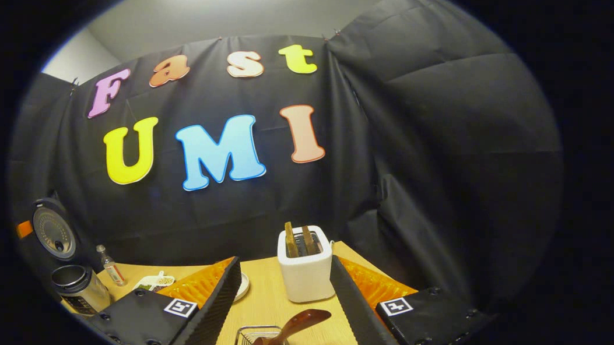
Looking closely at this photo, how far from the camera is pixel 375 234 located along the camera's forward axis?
2.637ft

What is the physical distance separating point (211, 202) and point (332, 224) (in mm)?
563

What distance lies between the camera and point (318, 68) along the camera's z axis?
91.0 cm

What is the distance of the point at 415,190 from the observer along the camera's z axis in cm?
65.3

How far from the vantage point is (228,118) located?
0.736 m

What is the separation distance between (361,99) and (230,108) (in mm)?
619

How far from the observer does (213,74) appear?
720 millimetres

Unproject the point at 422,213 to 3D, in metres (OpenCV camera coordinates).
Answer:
(0.459, 0.173, 0.620)

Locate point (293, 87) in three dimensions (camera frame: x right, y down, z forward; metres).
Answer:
(-0.057, -0.492, 0.858)

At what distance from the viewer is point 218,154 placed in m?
0.703

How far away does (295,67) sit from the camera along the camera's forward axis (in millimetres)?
875

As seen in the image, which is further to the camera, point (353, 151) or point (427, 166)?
point (353, 151)

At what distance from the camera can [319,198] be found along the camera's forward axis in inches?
33.27

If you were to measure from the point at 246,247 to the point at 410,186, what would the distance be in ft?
2.431

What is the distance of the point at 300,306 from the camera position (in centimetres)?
34.7

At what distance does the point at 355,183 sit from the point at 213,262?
762 mm

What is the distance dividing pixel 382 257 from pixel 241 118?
97.1cm

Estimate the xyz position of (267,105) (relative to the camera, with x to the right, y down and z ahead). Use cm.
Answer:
(-17.6, -35.7, 80.3)

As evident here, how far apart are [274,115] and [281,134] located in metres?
0.111

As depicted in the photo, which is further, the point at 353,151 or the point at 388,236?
the point at 353,151

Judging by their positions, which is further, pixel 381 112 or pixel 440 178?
pixel 381 112
